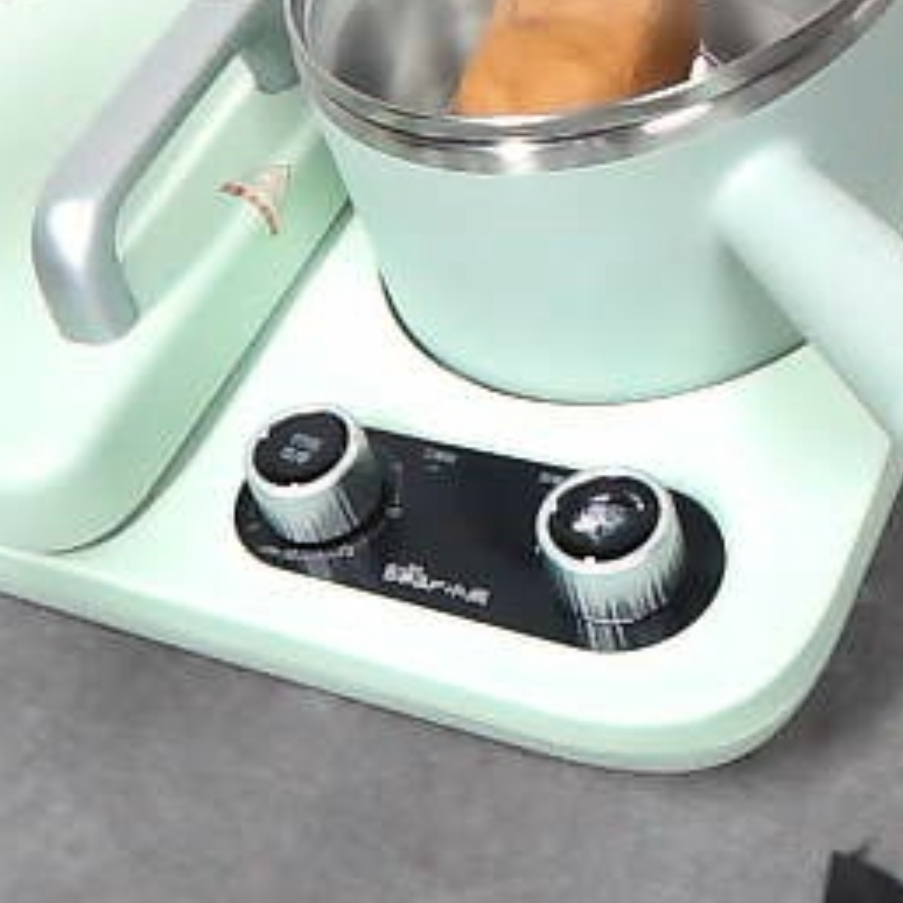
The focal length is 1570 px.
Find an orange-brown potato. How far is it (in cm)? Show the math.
Position in the image: (593, 26)
Edges: (491, 22), (698, 22)
Span in the image = 698 - 491 = 207 px
True span ≈ 5.1 cm
Distance from the camera = focal length · true span / span in the image = 1570 · 5.1 / 207 = 38.7 cm
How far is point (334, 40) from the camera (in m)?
0.40
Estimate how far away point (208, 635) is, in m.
0.42
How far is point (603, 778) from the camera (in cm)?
40.8
